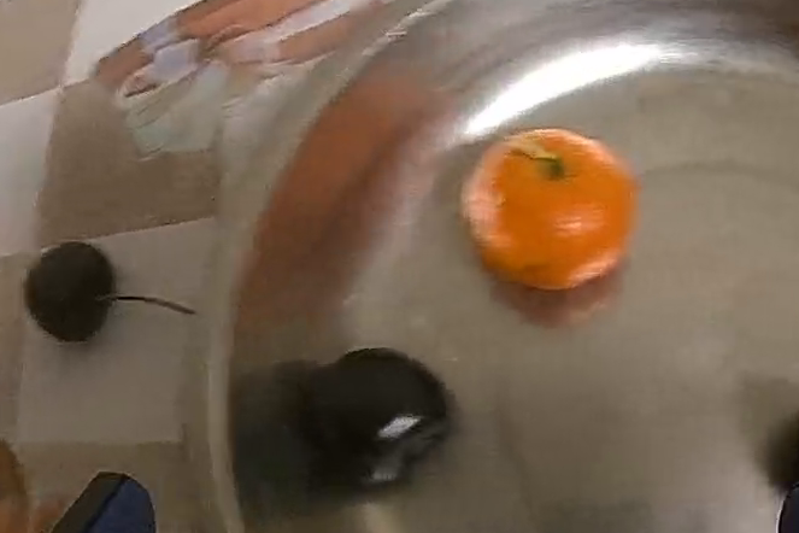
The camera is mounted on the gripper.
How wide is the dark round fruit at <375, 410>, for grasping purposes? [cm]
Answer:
3.2
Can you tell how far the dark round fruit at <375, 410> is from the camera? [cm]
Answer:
14.9
